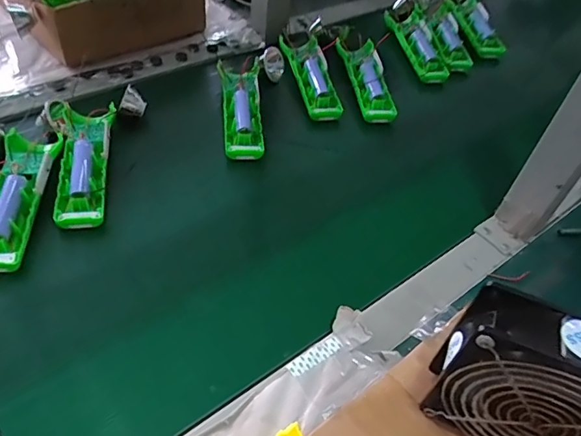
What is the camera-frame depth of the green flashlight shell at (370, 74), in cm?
70.1
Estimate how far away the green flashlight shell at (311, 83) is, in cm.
68.4
